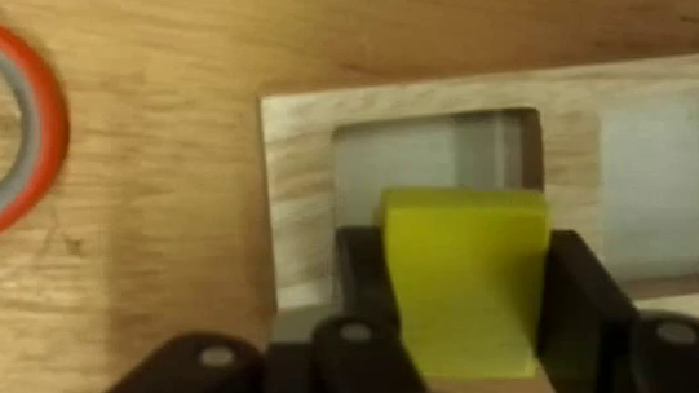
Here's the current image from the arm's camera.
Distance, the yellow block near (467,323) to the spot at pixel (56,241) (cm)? 7.7 centimeters
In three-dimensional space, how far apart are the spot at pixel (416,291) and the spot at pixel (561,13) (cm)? 6.1 centimeters
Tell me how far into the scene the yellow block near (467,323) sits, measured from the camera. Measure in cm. 16.6 centimeters
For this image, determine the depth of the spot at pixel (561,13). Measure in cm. 18.1 centimeters
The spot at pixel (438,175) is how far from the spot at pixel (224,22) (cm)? 5.0 centimeters
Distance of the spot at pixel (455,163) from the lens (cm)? 18.3 centimeters
